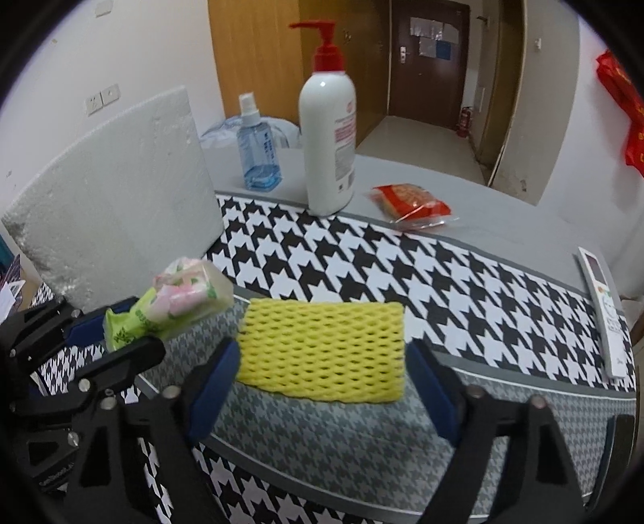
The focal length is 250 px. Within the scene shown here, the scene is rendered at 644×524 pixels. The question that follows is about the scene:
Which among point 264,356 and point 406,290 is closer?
point 264,356

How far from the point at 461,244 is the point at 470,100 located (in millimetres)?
3562

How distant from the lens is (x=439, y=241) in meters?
0.226

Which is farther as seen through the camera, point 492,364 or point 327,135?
point 327,135

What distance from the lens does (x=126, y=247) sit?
0.142 metres

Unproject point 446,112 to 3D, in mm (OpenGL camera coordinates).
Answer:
(1710, 2230, -2551)

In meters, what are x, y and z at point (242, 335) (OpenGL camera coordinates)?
(-0.055, -0.042, -0.160)

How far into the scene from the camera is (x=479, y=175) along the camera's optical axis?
1835 millimetres

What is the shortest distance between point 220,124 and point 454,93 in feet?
9.870

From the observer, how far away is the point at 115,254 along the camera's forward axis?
133mm

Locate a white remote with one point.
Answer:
(606, 315)

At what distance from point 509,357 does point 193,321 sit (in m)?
0.219

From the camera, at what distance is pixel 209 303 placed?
103 millimetres

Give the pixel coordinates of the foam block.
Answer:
[116, 194]

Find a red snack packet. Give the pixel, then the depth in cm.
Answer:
[411,202], 23.2 cm

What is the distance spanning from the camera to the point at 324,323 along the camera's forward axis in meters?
0.163

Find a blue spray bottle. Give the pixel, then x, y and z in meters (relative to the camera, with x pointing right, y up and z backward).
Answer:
(257, 149), at (-0.078, 0.149, -0.262)

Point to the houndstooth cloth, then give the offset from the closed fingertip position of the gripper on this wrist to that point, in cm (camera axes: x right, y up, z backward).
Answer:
(362, 262), offset (3.4, 4.7, -8.6)

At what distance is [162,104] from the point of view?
120mm

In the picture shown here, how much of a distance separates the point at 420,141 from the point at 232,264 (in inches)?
109.64

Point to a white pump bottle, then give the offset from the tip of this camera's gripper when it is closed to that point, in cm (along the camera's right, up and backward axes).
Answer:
(328,141), offset (0.4, 15.2, -6.4)

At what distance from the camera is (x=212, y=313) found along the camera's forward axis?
110 mm

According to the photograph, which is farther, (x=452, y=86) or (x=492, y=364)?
(x=452, y=86)
